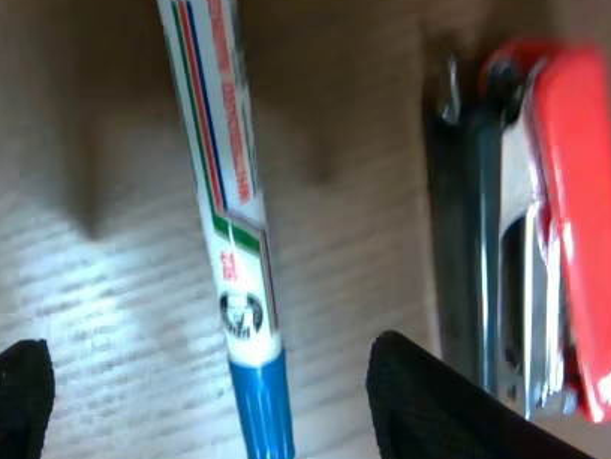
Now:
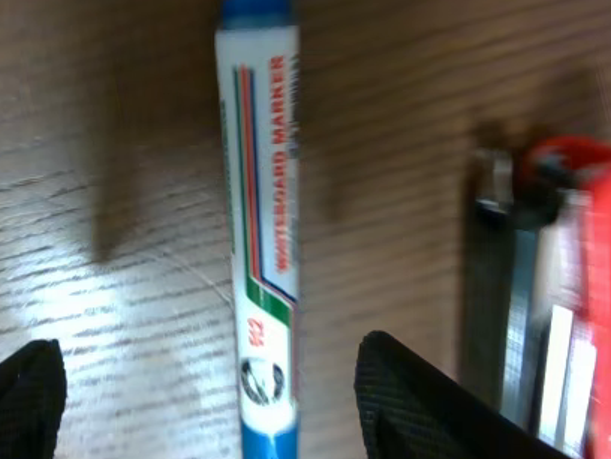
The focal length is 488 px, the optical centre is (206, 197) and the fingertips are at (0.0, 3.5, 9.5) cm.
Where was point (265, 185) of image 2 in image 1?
[218, 116]
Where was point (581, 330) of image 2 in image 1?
[550, 230]
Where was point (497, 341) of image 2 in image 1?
[471, 251]
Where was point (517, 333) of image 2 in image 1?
[489, 241]
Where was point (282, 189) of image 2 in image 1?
[235, 119]
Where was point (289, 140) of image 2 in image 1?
[235, 68]
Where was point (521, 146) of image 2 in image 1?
[475, 56]
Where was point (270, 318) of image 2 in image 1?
[240, 251]
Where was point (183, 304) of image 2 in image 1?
[161, 250]
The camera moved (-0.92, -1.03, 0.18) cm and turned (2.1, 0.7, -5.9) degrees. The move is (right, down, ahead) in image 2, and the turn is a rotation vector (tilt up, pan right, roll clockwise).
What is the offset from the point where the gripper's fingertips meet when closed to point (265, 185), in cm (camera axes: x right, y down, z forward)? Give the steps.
Same point in image 1: (218, 116)
Lens distortion: small
Without the rotation = (218, 116) rotated by (-2.1, -0.7, 5.9) degrees = (219, 136)
Shift in y = 136 - 185 = -49 px
Pixels from centre = 136 - 197 = -61 px
Depth = (focal length × move down - pixels from centre × move ahead) / shift = (488 × (-1.03) - (-61) × 0.18) / (-49) = (-502.64 - (-10.98)) / (-49) = -491.66 / (-49) = 10.0 cm
Right of the camera = (x - centre x) × depth / focal length = (265 - 206) × 10.0 / 488 = 1.2 cm
Down from the camera = (y - centre y) × depth / focal length = (185 - 197) × 10.0 / 488 = -0.2 cm
From the fingertips = (right, down, depth) - fingertips = (1.2, -0.2, 10.0) - (0.0, 3.5, 9.5) = (1.2, -3.7, 0.5) cm
Would the fingertips close on that exact spot? no
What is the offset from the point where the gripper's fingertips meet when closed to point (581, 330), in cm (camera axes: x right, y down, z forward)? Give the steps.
Same point in image 1: (550, 230)
Lens distortion: small
Without the rotation = (550, 230) rotated by (-2.1, -0.7, 5.9) degrees = (537, 282)
Shift in y = 282 - 330 = -48 px
Pixels from centre = 282 - 197 = 85 px
Depth = (focal length × move down - pixels from centre × move ahead) / shift = (488 × (-1.03) - 85 × 0.18) / (-48) = (-502.64 - 15.3) / (-48) = -517.94 / (-48) = 10.8 cm
Right of the camera = (x - centre x) × depth / focal length = (581 - 206) × 10.8 / 488 = 8.3 cm
Down from the camera = (y - centre y) × depth / focal length = (330 - 197) × 10.8 / 488 = 2.9 cm
From the fingertips = (right, down, depth) - fingertips = (8.3, 2.9, 10.8) - (0.0, 3.5, 9.5) = (8.3, -0.6, 1.3) cm
Would the fingertips close on that exact spot? no
